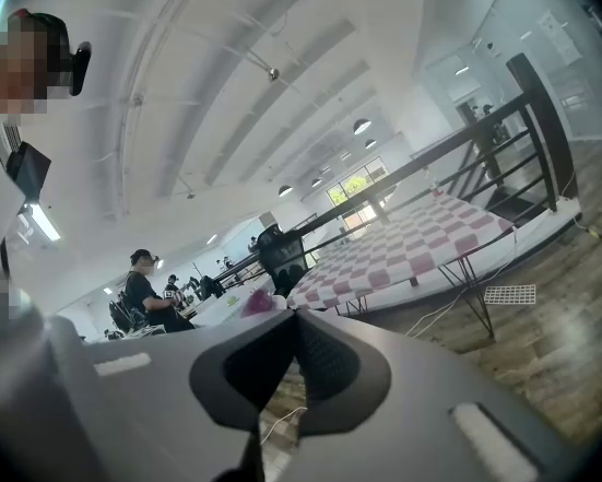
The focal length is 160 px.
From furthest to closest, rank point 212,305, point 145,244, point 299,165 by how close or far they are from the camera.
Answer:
point 299,165 > point 145,244 > point 212,305

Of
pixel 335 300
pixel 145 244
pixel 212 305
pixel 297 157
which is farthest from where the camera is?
pixel 297 157

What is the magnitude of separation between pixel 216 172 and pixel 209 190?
0.704m

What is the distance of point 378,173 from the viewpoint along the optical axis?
247.63 inches

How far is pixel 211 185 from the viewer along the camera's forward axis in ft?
16.384

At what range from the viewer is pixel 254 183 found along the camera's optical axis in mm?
6209

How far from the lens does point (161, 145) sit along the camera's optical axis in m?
2.543

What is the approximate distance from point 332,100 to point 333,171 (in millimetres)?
3274

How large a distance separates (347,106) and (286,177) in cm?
381.1

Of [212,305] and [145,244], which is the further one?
[145,244]

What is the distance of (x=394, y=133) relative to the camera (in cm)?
541.4

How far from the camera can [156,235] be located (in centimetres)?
366.8

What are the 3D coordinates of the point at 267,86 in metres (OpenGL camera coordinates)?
(-0.769, 3.543, -2.889)

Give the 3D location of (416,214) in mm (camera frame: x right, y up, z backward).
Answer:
(758, 164, -950)

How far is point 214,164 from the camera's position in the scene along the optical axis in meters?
4.436

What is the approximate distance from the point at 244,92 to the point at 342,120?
12.866 feet

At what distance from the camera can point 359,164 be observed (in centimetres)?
652.7

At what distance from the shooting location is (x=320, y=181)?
22.404ft

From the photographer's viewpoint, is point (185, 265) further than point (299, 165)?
No

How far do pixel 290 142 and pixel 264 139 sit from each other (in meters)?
0.997

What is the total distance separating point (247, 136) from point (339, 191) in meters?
4.156

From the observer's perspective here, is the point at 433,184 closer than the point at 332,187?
Yes

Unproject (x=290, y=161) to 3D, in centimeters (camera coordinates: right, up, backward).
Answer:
(-43.2, 319.9, -619.4)
